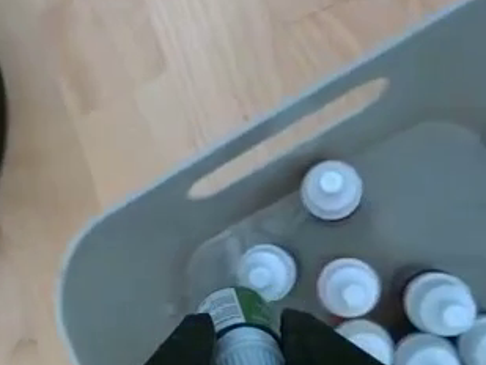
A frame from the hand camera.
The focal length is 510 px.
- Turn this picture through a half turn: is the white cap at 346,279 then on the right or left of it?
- Left.
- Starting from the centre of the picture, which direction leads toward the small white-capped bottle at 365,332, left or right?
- Right.
